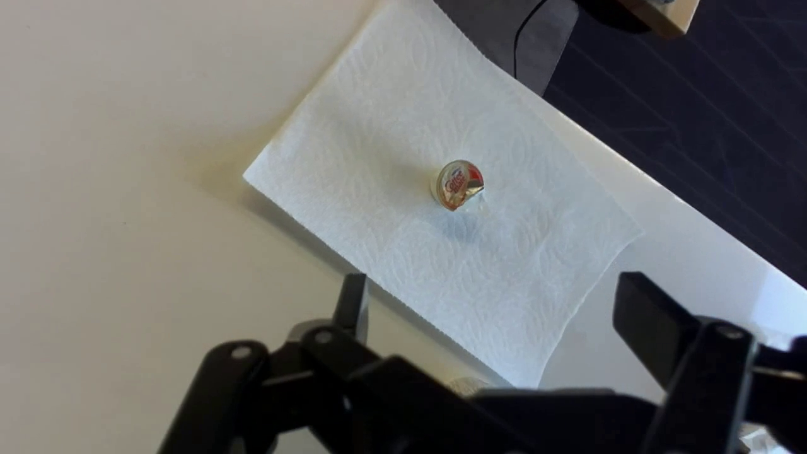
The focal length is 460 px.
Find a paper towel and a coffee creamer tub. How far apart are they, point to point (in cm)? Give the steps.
Paper towel: at (403, 107), depth ~ 32.4 cm
Coffee creamer tub: at (458, 186), depth ~ 31.6 cm
Offset across the image ~ 6.7 cm
Depth offset = 32.4 - 31.6 = 0.8 cm
Total distance = sqrt(offset across the image**2 + depth offset**2) = sqrt(6.7**2 + 0.8**2) = 6.7 cm
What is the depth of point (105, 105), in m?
0.26
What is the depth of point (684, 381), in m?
0.09
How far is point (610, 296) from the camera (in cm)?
41.7
